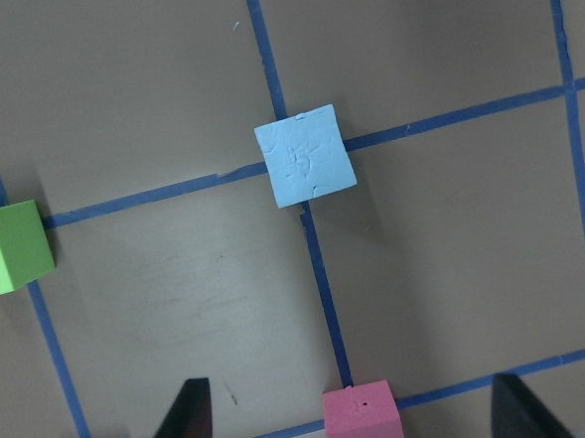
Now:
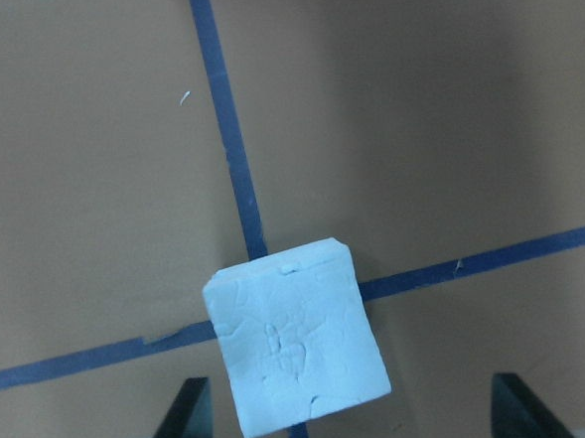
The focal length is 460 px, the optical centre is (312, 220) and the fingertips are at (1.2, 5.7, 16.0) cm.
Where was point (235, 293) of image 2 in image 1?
[271, 130]
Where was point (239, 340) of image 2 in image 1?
[274, 155]
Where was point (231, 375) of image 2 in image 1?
[271, 173]
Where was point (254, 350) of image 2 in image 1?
[282, 160]
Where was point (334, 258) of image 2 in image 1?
[324, 111]
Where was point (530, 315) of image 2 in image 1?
[454, 158]
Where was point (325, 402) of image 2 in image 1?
[320, 189]
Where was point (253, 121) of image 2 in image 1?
[278, 39]
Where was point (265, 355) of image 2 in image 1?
[288, 163]
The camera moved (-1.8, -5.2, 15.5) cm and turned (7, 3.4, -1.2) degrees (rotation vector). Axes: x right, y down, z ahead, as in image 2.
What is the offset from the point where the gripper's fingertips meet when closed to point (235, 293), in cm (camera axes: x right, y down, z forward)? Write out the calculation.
Same point in image 1: (271, 130)
Lens distortion: small
Without the rotation = (271, 130) rotated by (-7, -3.4, 1.2) degrees = (245, 186)
Parallax in y = 186 - 293 = -107 px
Pixels from centre = 186 - 220 = -34 px
Depth = (focal length · move down - pixels from centre · move ahead) / parallax = (460 · (-5.2) - (-34) · 15.5) / (-107) = (-2392 - (-527)) / (-107) = -1865 / (-107) = 17.4 cm
Right of the camera = (x - centre x) · depth / focal length = (235 - 312) · 17.4 / 460 = -2.9 cm
Down from the camera = (y - centre y) · depth / focal length = (293 - 220) · 17.4 / 460 = 2.8 cm
Offset = (right, down, depth) - fingertips = (-2.9, 2.8, 17.4) - (1.2, 5.7, 16.0) = (-4.1, -2.9, 1.4) cm
Would the fingertips close on that exact spot? no
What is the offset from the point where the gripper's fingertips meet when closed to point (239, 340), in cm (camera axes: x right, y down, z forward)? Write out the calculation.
Same point in image 1: (274, 155)
Lens distortion: small
Without the rotation = (274, 155) rotated by (-7, -3.4, 1.2) degrees = (248, 210)
Parallax in y = 210 - 340 = -130 px
Pixels from centre = 210 - 220 = -10 px
Depth = (focal length · move down - pixels from centre · move ahead) / parallax = (460 · (-5.2) - (-10) · 15.5) / (-130) = (-2392 - (-155)) / (-130) = -2237 / (-130) = 17.2 cm
Right of the camera = (x - centre x) · depth / focal length = (239 - 312) · 17.2 / 460 = -2.7 cm
Down from the camera = (y - centre y) · depth / focal length = (340 - 220) · 17.2 / 460 = 4.5 cm
Offset = (right, down, depth) - fingertips = (-2.7, 4.5, 17.2) - (1.2, 5.7, 16.0) = (-3.9, -1.2, 1.2) cm
Would the fingertips close on that exact spot? maybe
